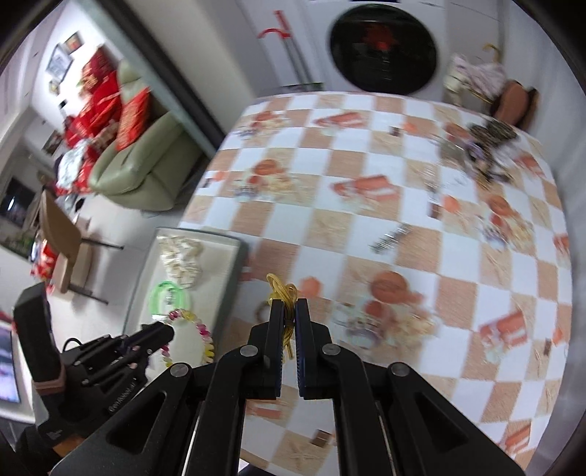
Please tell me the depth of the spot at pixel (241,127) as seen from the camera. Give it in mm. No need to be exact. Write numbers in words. four hundred eighty-three millimetres
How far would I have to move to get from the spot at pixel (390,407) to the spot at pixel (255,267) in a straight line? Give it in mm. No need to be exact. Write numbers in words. two hundred ninety-six millimetres
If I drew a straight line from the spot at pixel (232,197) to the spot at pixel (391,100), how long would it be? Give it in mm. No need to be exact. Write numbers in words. three hundred ninety-seven millimetres
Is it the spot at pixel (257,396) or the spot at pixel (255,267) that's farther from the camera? the spot at pixel (255,267)
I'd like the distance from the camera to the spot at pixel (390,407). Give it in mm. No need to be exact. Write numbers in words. fifty-one millimetres
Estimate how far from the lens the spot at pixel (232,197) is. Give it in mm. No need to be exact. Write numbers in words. four hundred three millimetres
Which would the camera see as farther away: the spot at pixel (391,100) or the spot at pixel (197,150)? the spot at pixel (197,150)
